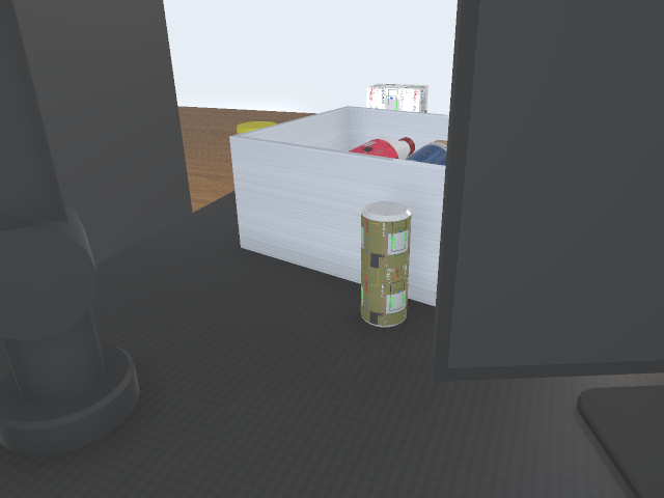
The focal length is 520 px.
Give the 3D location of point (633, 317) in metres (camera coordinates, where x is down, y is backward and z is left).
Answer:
(0.044, -0.332, -0.194)

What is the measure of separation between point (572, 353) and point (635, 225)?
0.093 metres

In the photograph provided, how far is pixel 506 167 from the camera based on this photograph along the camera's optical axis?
287mm

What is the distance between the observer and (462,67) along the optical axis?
0.265 metres

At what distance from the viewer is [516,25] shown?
0.257 metres

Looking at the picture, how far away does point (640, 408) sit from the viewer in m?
0.441

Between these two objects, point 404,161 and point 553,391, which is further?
point 404,161

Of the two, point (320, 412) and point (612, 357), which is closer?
point (612, 357)

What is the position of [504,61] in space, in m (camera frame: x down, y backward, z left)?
(-0.096, -0.264, -0.088)

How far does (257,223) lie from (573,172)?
52.1 cm

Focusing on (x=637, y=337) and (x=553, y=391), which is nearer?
(x=637, y=337)

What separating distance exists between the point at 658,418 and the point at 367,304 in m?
0.284

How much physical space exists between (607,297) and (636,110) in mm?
115

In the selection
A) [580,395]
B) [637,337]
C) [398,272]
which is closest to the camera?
[637,337]

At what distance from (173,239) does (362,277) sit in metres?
0.388

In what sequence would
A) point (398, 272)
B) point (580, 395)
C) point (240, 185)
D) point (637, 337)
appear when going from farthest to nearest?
1. point (240, 185)
2. point (398, 272)
3. point (580, 395)
4. point (637, 337)

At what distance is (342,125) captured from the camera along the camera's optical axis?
92.7cm

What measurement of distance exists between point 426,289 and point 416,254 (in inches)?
1.79

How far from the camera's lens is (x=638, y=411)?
438 mm

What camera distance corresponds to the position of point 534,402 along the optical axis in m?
0.465

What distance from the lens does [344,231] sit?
661 mm

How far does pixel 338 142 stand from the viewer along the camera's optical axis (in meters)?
0.928

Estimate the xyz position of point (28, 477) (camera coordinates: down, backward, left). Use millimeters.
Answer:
(177, -399, 235)
